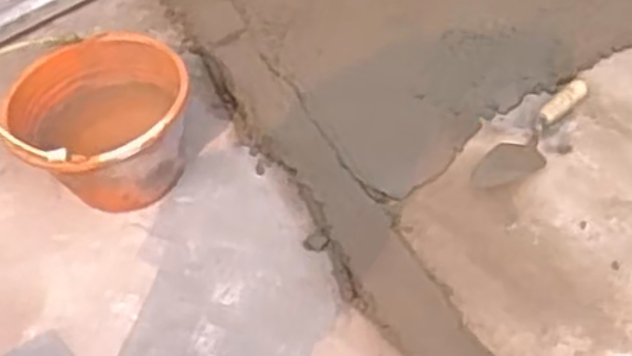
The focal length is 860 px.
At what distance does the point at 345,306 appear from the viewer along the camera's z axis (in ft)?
4.293

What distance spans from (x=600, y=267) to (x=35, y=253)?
2.984 ft

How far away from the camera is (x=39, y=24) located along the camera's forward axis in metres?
1.704

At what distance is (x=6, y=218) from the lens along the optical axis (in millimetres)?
1519

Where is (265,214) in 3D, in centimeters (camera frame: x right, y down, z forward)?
(-8.1, 5.8, 142.8)

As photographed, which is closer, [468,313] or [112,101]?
[468,313]

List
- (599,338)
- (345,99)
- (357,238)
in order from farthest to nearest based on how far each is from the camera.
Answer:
(345,99), (357,238), (599,338)

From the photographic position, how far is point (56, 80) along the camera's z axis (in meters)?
1.451

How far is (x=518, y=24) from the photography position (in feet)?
5.259

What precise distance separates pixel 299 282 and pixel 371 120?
31.7 cm

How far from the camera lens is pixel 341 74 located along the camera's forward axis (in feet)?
5.111

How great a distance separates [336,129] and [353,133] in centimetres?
3.0

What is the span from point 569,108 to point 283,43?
54.0cm

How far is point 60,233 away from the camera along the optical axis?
4.866 feet

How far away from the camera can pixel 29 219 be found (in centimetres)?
150.8

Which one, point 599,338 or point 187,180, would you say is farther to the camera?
point 187,180

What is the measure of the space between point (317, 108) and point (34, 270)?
534 millimetres

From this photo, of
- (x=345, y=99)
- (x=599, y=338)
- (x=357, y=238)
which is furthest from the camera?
(x=345, y=99)

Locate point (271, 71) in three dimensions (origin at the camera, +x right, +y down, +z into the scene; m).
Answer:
(-0.081, -0.194, 1.561)

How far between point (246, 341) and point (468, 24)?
77.2 centimetres

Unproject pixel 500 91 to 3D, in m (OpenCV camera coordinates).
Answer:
(0.328, -0.153, 1.502)

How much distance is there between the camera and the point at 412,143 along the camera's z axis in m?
1.448
